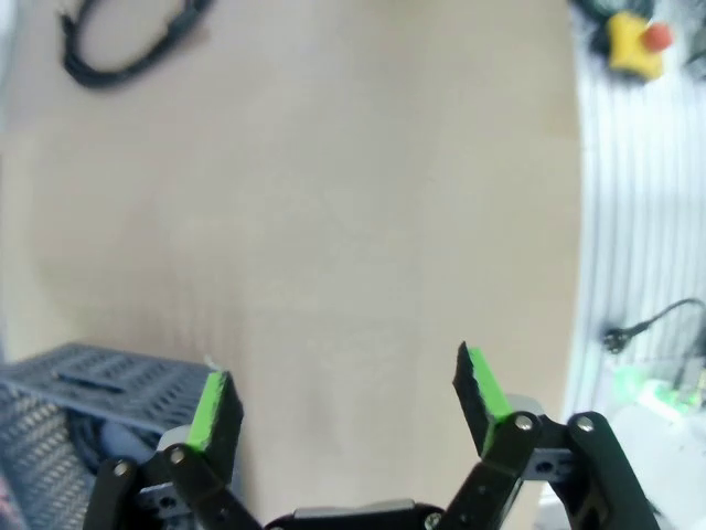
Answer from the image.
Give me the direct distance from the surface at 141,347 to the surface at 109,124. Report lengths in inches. Around 8.2 inches.
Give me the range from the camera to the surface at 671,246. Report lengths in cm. About 44.7 centimeters from the camera.
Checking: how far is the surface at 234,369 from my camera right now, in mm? The surface at 234,369 sits about 330 millimeters away.
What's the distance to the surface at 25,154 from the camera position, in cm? It's roughly 30.6 centimeters from the lens.
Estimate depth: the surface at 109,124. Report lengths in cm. Estimated at 30.3 centimeters.
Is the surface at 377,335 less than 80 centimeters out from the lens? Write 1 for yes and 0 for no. 1
